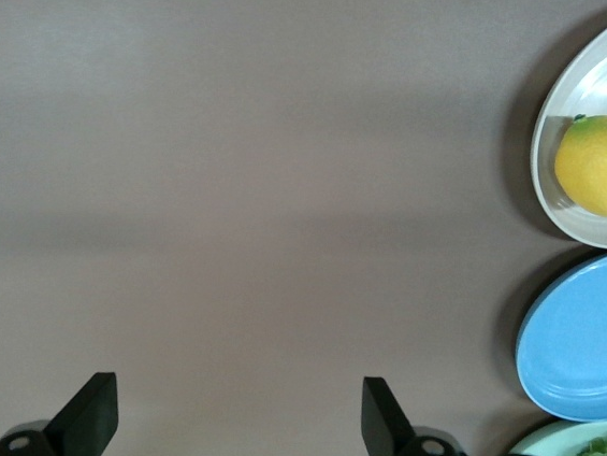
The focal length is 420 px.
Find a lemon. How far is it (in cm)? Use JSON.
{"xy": [582, 165], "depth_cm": 30.9}
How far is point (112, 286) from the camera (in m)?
0.394
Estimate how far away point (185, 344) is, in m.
0.418
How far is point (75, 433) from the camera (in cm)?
11.7
